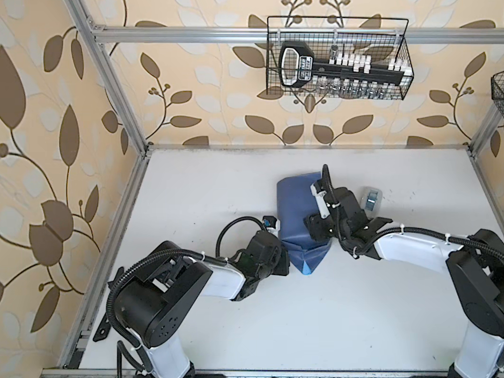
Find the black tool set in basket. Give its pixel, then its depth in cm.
(341, 74), 86.5 cm
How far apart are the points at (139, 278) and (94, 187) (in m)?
0.610
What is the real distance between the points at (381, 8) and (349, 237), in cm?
59.4
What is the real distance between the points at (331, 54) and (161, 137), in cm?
70.7
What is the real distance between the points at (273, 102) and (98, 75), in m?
0.517
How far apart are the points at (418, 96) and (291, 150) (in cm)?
45.0
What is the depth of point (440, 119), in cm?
116.6
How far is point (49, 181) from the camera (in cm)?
80.2
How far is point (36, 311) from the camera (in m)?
0.771
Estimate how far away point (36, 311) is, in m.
0.771
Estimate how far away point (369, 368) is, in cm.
79.4
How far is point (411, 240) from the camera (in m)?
0.603
